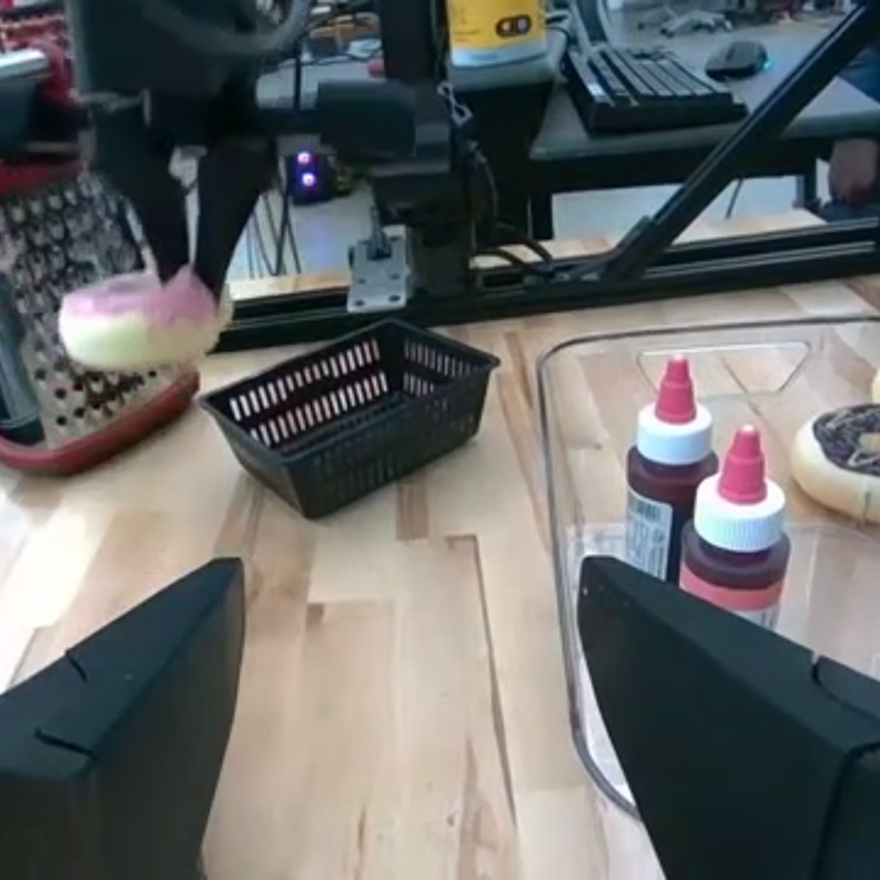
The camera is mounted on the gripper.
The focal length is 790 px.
Towing the donut and the red-handled grater away from the lens together, is the donut the trailing one? Answer in JSON.
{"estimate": "yes"}

To centre the donut in a zoomed-in view, which direction should the image itself be dragged, left or right? Answer in JSON.
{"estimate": "right"}

